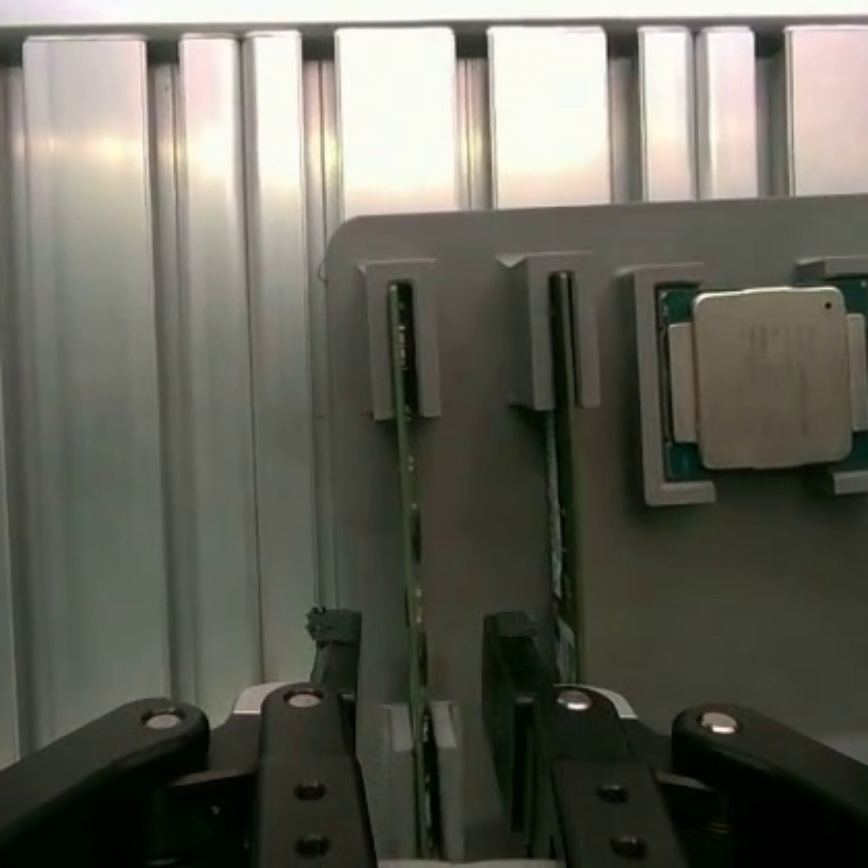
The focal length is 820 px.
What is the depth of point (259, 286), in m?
0.210
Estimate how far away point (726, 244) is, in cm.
20.8
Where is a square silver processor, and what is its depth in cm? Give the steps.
Pixel: (769, 346)
Opposite edges: (769, 288), (777, 467)
Span in pixels = √((777 − 769)² + (467 − 288)²) = 179 px
Actual span ≈ 4.3 cm
Distance from the camera = focal length × actual span ÷ span in pixels = 820 × 4.3 ÷ 179 = 19.7 cm
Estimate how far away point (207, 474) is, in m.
0.211
